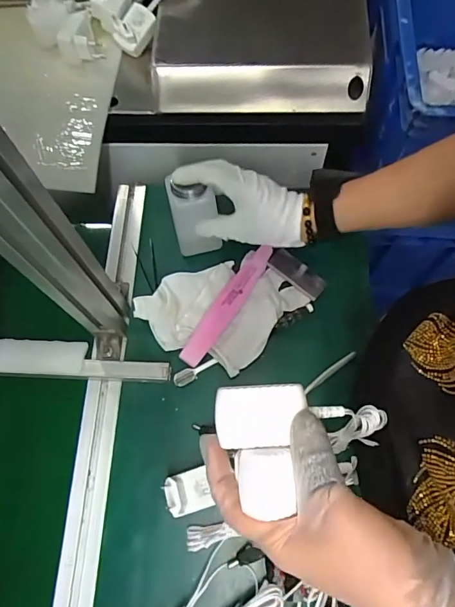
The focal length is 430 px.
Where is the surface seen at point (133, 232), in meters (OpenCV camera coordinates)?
(-0.125, -0.094, 0.573)

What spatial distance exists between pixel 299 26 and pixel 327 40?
6.5cm

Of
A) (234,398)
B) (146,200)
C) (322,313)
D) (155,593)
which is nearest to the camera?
(234,398)

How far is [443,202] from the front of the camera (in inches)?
16.24

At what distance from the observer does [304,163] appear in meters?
0.685

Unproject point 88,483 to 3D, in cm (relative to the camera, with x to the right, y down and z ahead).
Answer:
(-15.3, 19.8, 47.5)

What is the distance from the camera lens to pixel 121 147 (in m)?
0.663

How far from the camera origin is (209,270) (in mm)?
549

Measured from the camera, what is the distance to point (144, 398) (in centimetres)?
50.0

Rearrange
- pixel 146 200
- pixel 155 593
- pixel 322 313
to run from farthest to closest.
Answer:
pixel 146 200 → pixel 322 313 → pixel 155 593

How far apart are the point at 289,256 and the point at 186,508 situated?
0.311 meters

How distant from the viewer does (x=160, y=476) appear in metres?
0.477

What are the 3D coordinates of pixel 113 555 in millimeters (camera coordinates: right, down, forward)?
(-118, 259, 445)

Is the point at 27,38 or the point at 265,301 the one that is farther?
the point at 27,38

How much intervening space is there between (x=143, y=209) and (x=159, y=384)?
23.7cm

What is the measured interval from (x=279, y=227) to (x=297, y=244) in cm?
3.2

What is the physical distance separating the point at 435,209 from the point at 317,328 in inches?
7.20

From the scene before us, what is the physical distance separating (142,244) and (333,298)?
253 mm

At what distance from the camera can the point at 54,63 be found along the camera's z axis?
1.995ft

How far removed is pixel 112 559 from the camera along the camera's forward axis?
1.457 ft

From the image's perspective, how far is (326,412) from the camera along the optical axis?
0.936ft

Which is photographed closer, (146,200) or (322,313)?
(322,313)

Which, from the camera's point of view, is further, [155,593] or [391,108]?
[391,108]
